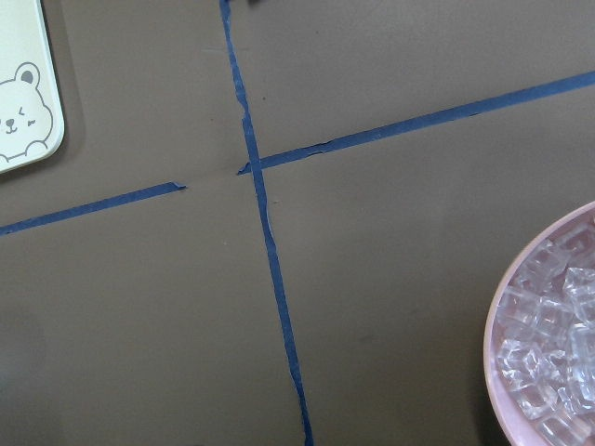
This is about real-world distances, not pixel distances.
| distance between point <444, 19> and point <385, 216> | 168 mm |
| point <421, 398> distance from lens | 362 mm |
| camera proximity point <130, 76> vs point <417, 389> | point <417, 389> |
